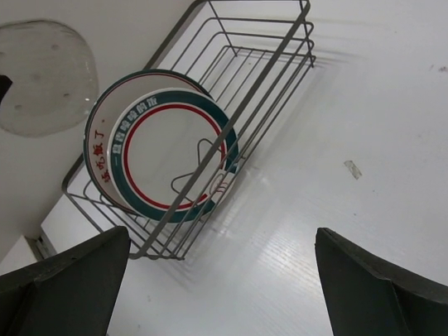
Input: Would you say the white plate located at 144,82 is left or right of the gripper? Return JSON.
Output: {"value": "left"}
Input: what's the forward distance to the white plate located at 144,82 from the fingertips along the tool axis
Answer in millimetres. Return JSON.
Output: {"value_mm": 281}
